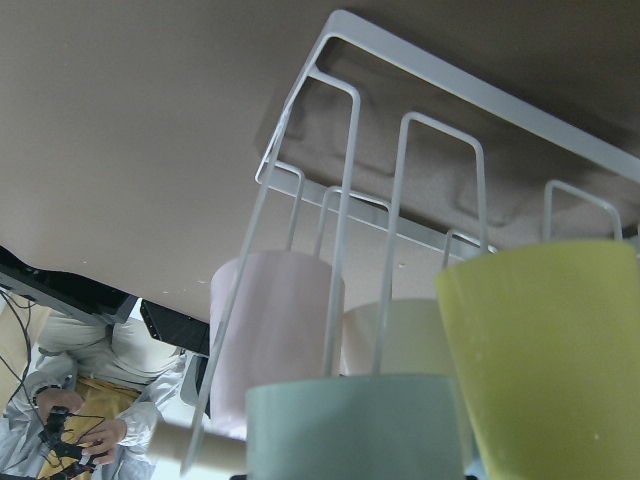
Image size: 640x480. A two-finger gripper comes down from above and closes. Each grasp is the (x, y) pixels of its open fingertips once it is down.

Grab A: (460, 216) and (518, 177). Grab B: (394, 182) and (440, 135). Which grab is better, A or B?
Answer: A

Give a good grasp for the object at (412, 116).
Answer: [[392, 153], [507, 201]]

